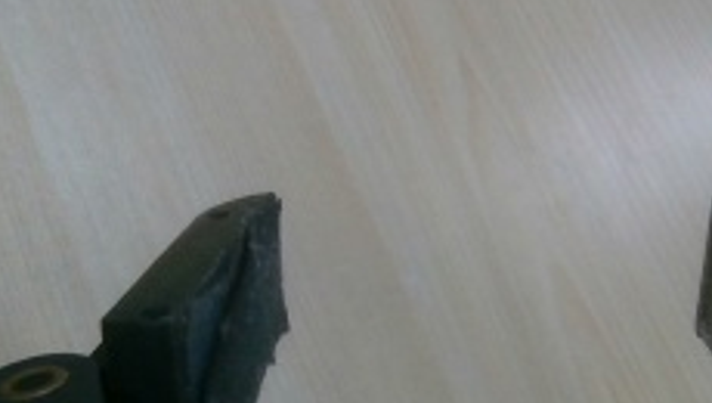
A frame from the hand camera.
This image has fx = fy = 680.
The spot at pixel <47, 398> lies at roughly 0.066 metres from the camera.
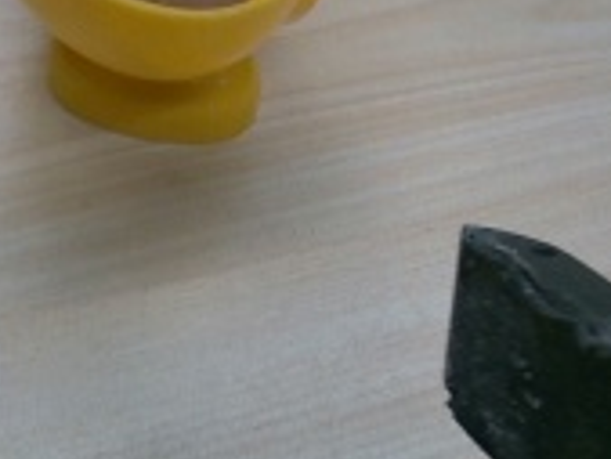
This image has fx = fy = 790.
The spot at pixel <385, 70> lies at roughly 0.216 metres from the camera.
